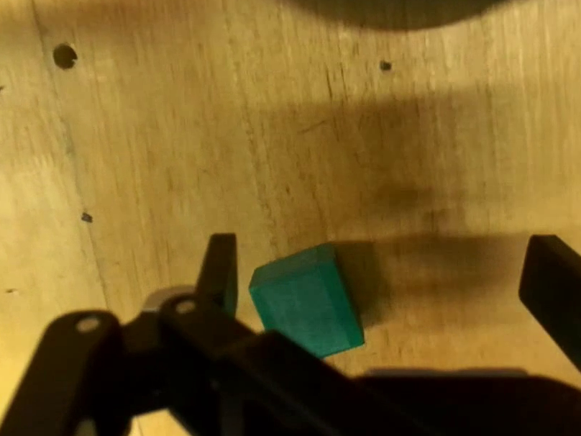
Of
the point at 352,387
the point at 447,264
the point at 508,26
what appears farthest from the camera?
the point at 447,264

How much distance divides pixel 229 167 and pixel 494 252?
0.401 ft

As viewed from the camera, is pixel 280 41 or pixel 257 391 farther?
pixel 280 41

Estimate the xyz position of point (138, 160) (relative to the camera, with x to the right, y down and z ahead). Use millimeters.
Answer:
(-67, -25, 231)

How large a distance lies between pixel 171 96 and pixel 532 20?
15.0cm

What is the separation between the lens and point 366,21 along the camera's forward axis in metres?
0.216

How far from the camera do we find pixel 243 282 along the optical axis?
0.240 metres

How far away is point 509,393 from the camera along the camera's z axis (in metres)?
0.090

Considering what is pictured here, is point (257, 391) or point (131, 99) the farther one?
point (131, 99)

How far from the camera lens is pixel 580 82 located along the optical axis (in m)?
0.217

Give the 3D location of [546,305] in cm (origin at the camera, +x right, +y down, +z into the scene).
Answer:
(7.1, 2.4, 14.8)

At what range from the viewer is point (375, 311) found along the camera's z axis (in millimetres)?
240

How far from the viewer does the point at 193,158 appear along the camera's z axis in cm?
23.0

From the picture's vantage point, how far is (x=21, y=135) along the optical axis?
23.1 centimetres

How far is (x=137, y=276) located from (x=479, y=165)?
0.159 metres

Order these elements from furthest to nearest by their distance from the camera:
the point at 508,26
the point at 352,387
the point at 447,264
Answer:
the point at 447,264 → the point at 508,26 → the point at 352,387

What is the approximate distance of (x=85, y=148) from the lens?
9.08 inches

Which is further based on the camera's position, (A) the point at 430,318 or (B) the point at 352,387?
(A) the point at 430,318

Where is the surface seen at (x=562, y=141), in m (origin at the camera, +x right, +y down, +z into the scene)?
(0.113, -0.032, 0.221)

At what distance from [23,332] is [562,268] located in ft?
0.762

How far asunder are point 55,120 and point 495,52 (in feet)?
0.613

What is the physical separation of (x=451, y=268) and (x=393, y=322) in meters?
0.036

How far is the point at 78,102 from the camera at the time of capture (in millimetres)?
226
